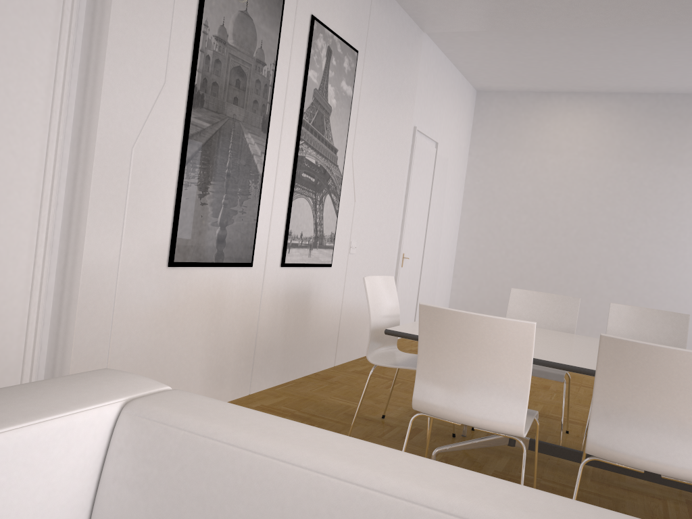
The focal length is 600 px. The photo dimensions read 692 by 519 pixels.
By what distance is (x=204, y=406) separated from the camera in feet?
3.37

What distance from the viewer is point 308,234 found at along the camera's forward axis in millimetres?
4498

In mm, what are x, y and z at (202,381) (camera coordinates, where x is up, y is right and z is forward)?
(-807, -861, 3592)

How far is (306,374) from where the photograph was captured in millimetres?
4788

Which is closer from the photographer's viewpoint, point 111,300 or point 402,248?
point 111,300

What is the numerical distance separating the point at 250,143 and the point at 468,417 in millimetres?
2139

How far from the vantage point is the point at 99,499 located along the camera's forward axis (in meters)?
0.98

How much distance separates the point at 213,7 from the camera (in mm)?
3252

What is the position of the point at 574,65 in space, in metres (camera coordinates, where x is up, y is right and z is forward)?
(2.18, 2.73, 7.18)

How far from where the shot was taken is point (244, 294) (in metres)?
3.88

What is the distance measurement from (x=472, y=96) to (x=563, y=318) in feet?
17.6

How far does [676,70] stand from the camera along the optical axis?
6.91 meters

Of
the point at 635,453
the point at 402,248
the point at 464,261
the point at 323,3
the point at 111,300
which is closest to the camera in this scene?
the point at 635,453

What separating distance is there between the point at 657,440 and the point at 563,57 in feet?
18.9

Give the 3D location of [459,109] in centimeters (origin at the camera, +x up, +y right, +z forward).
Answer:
(189, 155, 823)

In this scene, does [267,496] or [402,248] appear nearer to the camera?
[267,496]

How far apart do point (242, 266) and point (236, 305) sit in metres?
0.25

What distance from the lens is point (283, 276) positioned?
14.1 feet

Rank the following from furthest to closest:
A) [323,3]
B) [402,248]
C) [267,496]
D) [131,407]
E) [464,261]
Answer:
[464,261], [402,248], [323,3], [131,407], [267,496]

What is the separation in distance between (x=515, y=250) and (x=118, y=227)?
674 centimetres

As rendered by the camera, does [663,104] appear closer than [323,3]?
No

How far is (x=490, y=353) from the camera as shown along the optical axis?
239cm

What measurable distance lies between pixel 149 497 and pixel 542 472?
113 inches
